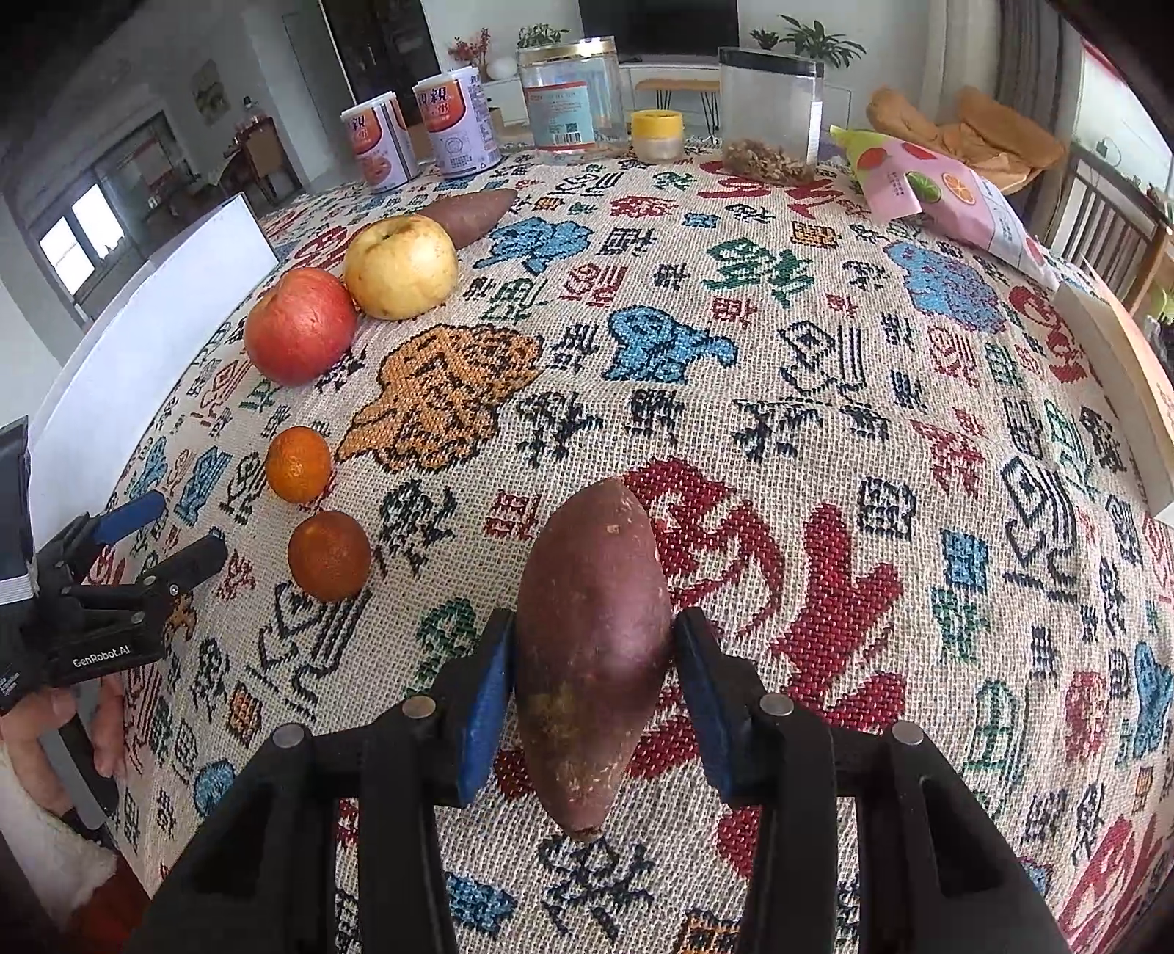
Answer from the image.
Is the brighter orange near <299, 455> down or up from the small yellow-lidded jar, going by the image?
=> down
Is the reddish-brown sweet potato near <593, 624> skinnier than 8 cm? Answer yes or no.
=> yes
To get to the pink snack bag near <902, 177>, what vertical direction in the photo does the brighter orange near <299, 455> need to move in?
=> up
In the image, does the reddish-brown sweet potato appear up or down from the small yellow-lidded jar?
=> down
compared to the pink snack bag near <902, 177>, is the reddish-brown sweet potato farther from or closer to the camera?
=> closer
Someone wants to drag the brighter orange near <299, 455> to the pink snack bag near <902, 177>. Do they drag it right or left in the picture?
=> right
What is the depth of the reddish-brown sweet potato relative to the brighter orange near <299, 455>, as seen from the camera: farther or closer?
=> closer
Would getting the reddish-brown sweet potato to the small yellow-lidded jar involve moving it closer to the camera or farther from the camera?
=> farther
